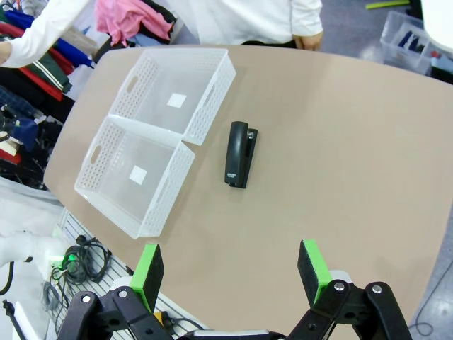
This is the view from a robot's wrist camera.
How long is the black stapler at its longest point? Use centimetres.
Roughly 11.4 cm at its longest.
